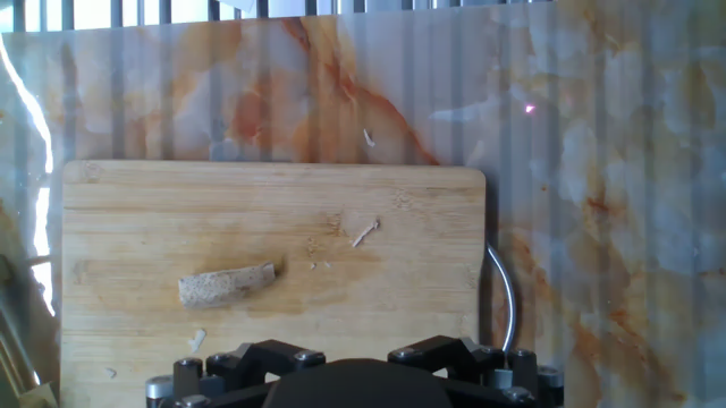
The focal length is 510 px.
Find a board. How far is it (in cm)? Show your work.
Location: (170, 220)
Endpoints: (62, 284), (477, 284)
Span in pixels = 477 - 62 = 415 px
Physical span ~ 32.9 cm
Depth = focal length * physical span / span in pixels = 510 * 32.9 / 415 = 40.4 cm
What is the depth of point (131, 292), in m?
0.407
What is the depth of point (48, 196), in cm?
42.3
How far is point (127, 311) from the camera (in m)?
0.407
